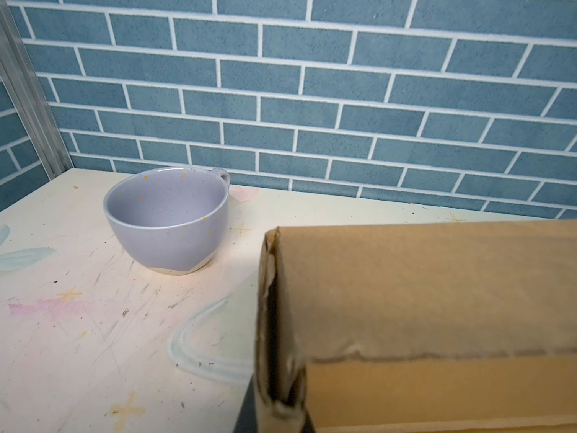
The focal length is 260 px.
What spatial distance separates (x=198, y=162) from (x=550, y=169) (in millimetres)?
593

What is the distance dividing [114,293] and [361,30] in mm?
423

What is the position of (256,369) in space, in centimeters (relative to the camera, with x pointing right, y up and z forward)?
(-0.9, -4.2, 7.4)

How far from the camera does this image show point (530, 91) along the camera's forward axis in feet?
1.285

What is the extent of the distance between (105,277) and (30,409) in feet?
0.396

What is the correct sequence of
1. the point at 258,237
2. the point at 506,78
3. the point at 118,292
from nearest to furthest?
the point at 118,292 → the point at 258,237 → the point at 506,78

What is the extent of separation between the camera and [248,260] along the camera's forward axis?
0.306m

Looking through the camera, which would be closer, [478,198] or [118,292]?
[118,292]

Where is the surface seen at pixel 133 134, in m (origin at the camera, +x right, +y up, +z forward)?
(-0.279, 0.138, 0.450)

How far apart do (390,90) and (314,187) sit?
185mm

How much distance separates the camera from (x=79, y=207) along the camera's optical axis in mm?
362

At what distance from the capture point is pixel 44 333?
0.212m

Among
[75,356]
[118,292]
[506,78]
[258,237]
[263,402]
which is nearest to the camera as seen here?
[263,402]

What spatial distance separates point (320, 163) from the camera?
0.463 metres

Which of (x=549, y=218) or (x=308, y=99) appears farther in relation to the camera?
(x=549, y=218)

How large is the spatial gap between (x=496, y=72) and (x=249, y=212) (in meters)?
0.388

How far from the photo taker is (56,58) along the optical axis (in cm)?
38.8

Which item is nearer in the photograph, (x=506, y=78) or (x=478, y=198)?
(x=506, y=78)

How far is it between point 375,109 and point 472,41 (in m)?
0.131

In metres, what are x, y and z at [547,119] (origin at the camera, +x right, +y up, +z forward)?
(0.377, 0.133, 0.410)

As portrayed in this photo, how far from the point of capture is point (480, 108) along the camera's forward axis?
405 mm

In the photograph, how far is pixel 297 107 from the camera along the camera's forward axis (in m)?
0.415

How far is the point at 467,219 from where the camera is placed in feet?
1.412
